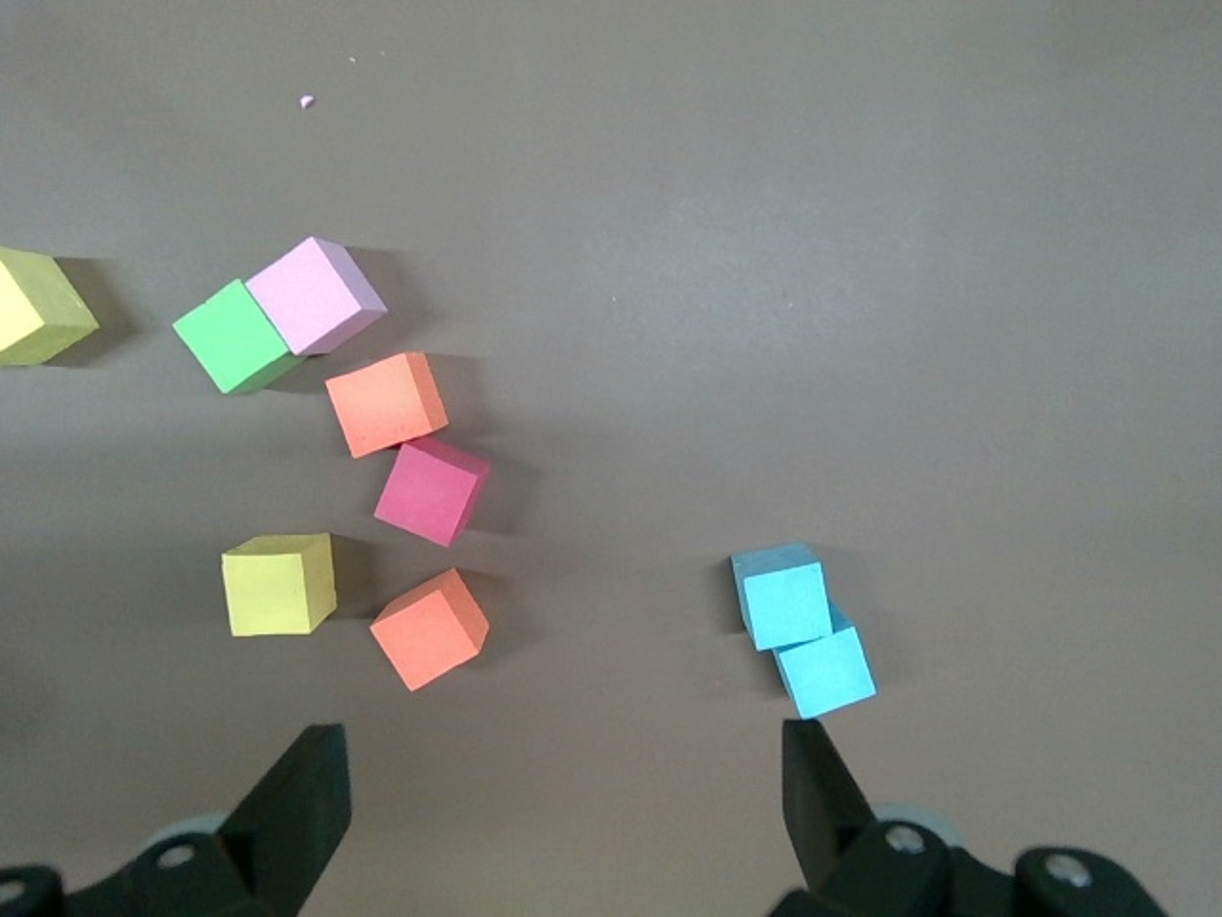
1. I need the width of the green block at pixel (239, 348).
2.3 in
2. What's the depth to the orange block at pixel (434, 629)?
21.6 in
